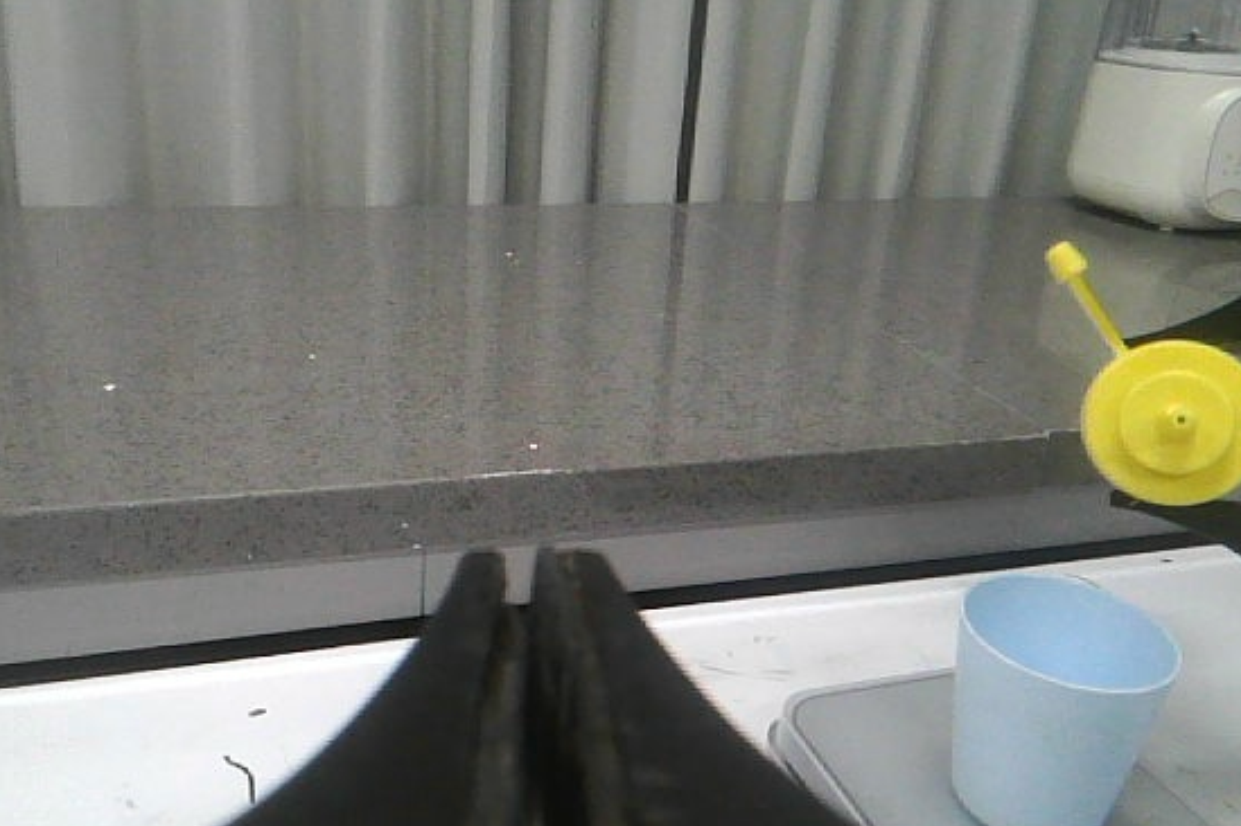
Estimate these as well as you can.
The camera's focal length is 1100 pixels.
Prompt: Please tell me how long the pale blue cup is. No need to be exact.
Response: 4 in, roughly.

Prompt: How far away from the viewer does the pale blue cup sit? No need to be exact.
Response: That's 17 in.

